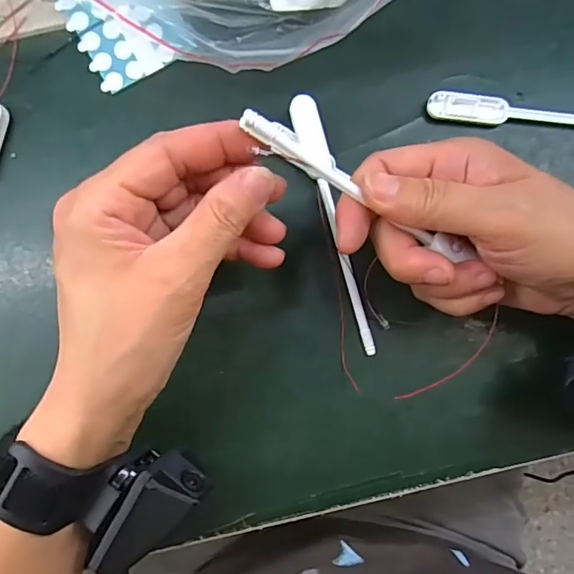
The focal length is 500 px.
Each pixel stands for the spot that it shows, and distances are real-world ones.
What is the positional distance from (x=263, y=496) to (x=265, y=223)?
0.498 feet

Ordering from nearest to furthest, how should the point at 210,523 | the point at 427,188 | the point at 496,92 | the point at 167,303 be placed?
the point at 167,303
the point at 427,188
the point at 210,523
the point at 496,92

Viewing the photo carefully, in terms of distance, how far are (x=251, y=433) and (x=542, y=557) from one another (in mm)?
983

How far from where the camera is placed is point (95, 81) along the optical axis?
29.7 cm

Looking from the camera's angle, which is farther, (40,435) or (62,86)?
(62,86)

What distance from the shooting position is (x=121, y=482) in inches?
8.55

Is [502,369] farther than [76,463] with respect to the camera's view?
Yes

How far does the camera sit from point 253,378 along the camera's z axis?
282 mm

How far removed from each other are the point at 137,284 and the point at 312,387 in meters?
0.126

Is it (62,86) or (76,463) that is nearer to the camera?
(76,463)

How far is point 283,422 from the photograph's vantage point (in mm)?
277

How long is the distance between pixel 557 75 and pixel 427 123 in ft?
0.258

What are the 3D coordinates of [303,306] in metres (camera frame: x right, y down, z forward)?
(0.009, 0.012, 0.284)

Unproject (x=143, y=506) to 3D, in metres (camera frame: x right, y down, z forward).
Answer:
(-0.063, 0.097, 0.214)

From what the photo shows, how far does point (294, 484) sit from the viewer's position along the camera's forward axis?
27.4 cm

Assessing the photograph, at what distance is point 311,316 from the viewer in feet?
0.933

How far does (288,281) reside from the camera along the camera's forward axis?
0.932ft

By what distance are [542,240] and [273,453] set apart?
0.560 ft

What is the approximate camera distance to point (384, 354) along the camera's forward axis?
0.935 ft

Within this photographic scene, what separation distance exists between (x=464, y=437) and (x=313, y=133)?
19.1 cm

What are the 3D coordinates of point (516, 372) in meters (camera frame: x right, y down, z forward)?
(0.131, 0.050, 0.286)

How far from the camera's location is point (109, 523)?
8.61 inches

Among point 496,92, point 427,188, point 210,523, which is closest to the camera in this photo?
point 427,188
